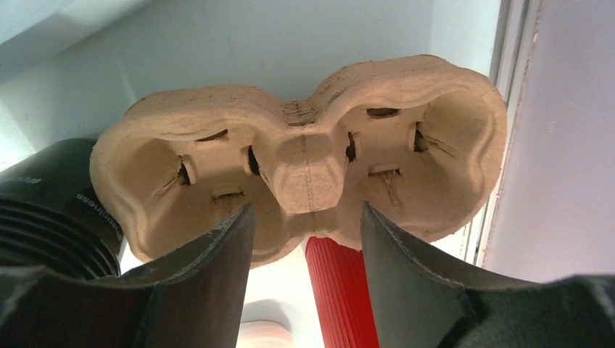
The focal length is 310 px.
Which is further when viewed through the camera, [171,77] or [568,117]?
[568,117]

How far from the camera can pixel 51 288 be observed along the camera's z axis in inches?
1.36

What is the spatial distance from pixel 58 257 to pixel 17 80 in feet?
0.442

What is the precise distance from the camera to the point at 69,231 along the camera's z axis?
0.139m

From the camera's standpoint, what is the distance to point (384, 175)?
0.215 metres

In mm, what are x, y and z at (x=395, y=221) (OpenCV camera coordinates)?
(52, 29, 192)

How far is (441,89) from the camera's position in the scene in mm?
151

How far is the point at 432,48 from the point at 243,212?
7.22 inches

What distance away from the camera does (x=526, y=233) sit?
331mm

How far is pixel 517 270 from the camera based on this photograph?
35.6cm

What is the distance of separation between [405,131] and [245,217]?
127mm

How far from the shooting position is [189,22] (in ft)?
0.625

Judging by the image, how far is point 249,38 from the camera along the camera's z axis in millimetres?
200

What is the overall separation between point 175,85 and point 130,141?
0.237ft

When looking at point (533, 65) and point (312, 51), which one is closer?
point (312, 51)

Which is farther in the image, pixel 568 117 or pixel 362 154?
pixel 568 117

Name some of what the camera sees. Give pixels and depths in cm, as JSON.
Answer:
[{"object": "cardboard cup carrier", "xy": [305, 159], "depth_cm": 16.3}, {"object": "red cup", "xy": [341, 290], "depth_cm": 23.2}]

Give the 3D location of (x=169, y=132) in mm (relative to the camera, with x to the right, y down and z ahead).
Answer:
(-67, -20, 148)
